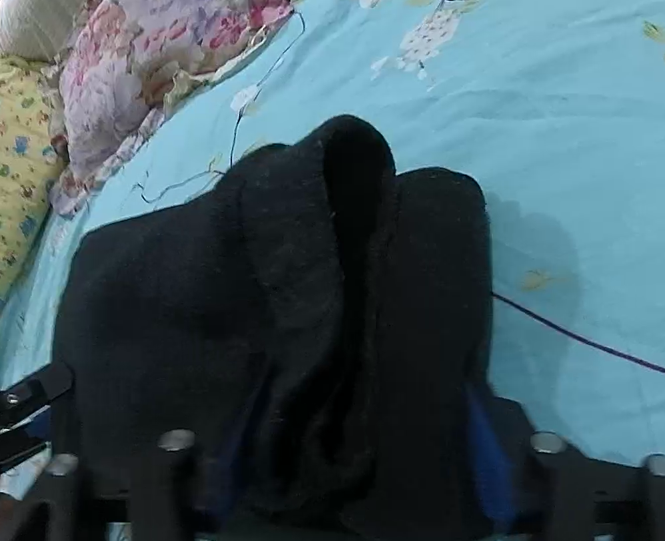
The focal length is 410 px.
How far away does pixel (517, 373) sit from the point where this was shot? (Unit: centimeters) about 10.9 centimeters
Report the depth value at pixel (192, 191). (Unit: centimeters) about 31.2 centimeters
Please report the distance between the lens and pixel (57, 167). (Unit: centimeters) about 56.2 centimeters
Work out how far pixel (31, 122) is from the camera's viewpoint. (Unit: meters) about 0.534 meters
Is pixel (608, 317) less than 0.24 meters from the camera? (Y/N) Y
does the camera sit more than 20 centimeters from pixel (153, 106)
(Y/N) Y
